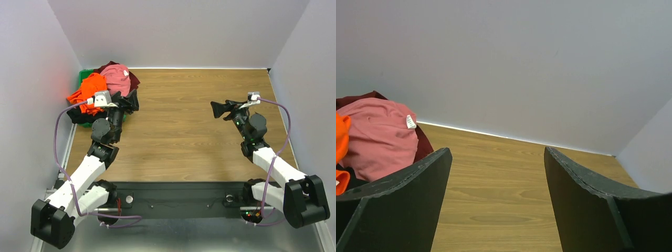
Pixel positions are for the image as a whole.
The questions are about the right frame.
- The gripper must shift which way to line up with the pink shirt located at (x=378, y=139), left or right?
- From what I can see, left.
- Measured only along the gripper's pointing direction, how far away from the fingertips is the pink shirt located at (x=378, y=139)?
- Roughly 0.149 m ahead of the tips.
